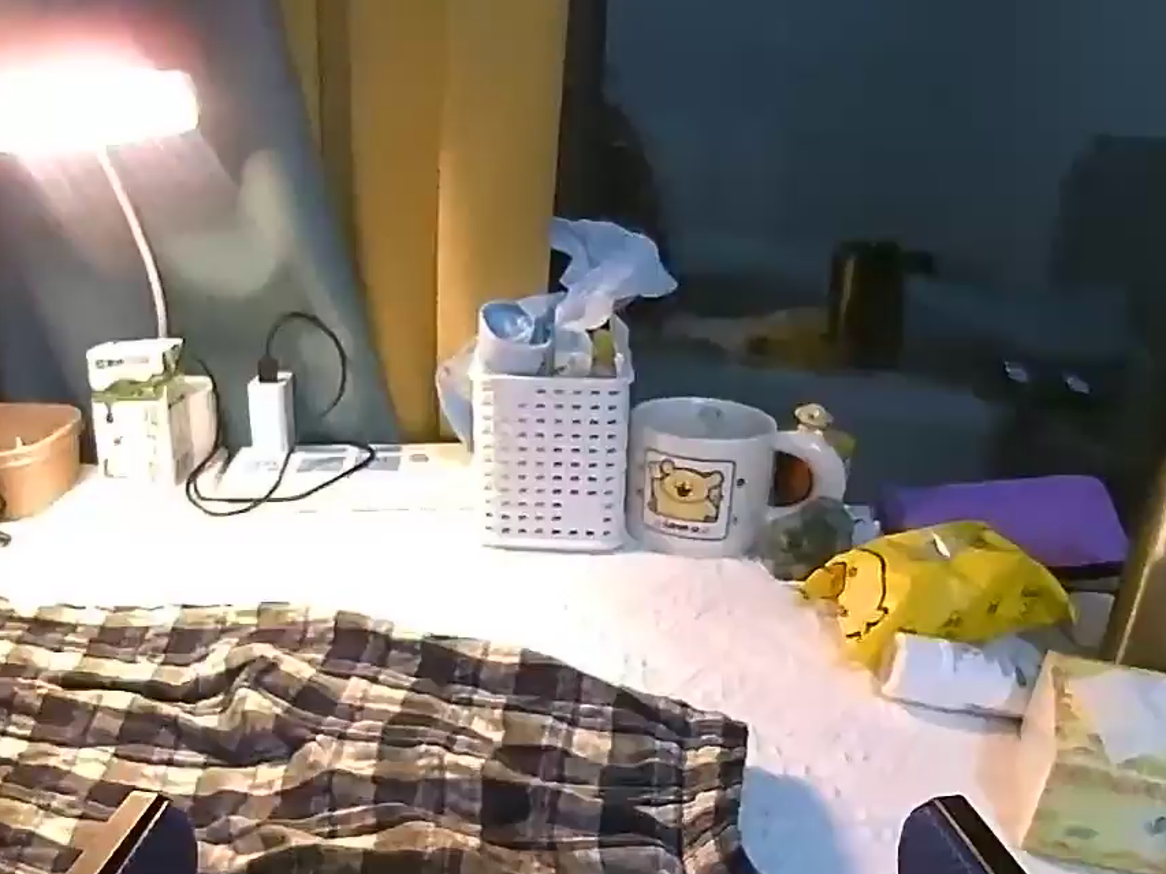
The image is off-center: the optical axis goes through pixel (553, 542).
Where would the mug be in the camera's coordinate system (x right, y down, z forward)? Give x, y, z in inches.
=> (4.0, -2.0, 20.0)
